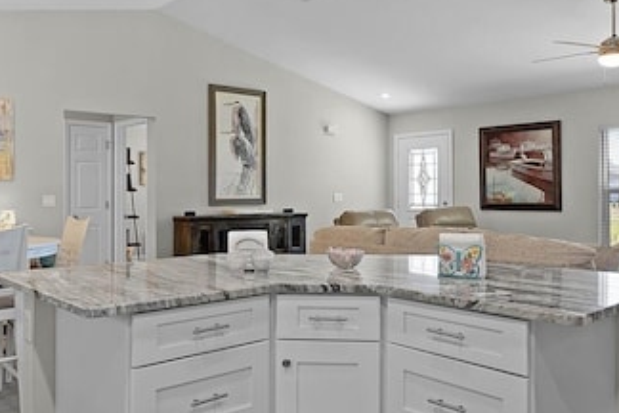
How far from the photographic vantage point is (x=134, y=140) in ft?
24.3

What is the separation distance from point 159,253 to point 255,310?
4.81 metres

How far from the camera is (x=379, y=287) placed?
2.17 metres

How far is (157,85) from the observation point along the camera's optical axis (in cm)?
674

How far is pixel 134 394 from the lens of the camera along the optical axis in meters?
1.89

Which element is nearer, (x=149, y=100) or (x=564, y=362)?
(x=564, y=362)

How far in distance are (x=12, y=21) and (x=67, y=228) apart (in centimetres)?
237

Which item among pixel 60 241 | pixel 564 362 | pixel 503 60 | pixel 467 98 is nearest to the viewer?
pixel 564 362

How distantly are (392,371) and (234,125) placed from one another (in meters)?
5.61

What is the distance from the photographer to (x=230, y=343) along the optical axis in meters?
2.13

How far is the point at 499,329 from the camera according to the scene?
1861 millimetres

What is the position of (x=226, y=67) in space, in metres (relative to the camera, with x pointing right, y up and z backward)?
(-0.98, 1.64, -7.35)

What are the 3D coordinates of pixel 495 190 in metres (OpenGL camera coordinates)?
(2.40, 0.21, -8.12)

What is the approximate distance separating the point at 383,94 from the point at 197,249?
3362 mm

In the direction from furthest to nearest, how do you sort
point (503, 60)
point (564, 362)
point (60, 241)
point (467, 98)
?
point (467, 98) → point (503, 60) → point (60, 241) → point (564, 362)

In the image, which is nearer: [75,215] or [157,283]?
[157,283]

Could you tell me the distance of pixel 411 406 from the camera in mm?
2126

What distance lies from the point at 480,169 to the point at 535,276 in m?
6.04

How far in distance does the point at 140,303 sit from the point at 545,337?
120 centimetres

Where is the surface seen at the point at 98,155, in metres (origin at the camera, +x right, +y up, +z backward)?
(-2.34, 0.56, -6.89)

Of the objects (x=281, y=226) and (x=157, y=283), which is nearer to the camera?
(x=157, y=283)

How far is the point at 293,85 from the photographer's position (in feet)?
26.3

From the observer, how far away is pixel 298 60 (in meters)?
7.53
